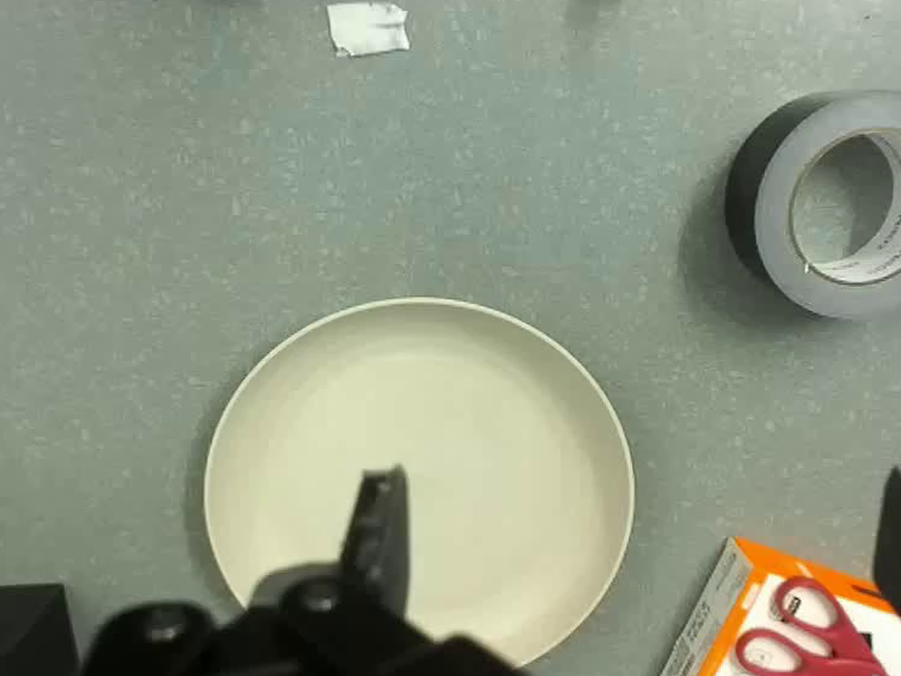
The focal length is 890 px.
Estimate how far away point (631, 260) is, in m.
0.518
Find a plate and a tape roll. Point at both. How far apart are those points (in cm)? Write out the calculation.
Plate: at (428, 386), depth: about 53.2 cm
Tape roll: at (855, 285), depth: about 48.9 cm
Difference in the image plane: about 24.2 cm
Depth difference = 53.2 - 48.9 = 4.3 cm
Straight-line distance = sqrt(difference in the image plane^2 + depth difference^2) = sqrt(24.2^2 + 4.3^2) = 24.6 cm
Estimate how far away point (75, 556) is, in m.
0.569
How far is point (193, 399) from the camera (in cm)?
53.8
